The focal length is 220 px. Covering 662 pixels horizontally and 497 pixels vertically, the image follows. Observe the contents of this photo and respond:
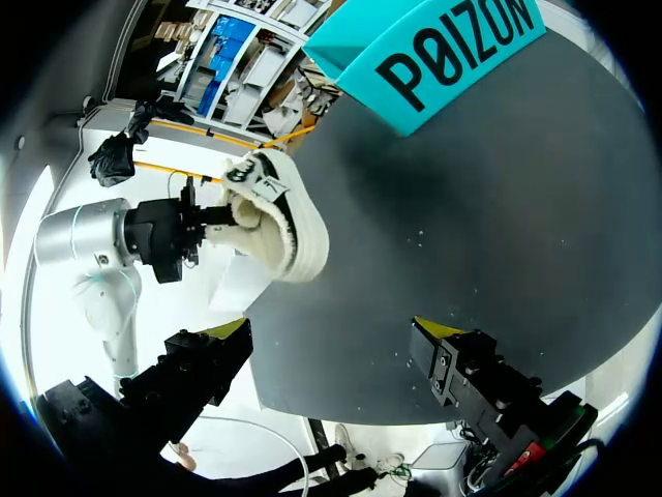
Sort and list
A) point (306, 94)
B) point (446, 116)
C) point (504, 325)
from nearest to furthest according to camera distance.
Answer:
point (504, 325) → point (446, 116) → point (306, 94)

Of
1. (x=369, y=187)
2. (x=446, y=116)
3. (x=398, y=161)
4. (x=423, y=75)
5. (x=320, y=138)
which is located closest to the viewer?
(x=423, y=75)

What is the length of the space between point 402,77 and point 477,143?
128 millimetres

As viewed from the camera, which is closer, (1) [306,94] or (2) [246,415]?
(2) [246,415]

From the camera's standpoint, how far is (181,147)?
5.270 feet

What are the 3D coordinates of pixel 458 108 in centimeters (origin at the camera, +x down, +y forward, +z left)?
(-20.1, 23.3, -18.5)

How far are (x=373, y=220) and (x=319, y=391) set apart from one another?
14.13 inches

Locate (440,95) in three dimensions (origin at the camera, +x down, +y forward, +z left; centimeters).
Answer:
(-21.6, 23.2, -15.5)

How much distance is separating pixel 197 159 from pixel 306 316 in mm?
2136

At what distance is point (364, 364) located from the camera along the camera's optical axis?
311 millimetres

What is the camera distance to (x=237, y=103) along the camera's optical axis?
63.95 inches

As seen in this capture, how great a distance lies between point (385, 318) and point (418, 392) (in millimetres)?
124

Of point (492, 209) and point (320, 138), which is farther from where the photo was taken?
point (320, 138)

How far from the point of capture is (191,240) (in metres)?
0.245

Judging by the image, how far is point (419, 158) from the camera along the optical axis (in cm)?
28.6

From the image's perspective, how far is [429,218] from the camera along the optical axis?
268 millimetres

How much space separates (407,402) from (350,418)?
5.43 inches

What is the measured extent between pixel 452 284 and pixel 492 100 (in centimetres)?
26.3

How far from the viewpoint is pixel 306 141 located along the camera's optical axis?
546 millimetres

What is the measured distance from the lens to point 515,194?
17.8 cm

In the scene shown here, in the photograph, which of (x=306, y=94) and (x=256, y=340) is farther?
(x=306, y=94)

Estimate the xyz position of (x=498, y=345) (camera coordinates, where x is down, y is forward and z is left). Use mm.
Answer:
(111, 172, -185)

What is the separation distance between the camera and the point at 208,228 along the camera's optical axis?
25.9 centimetres
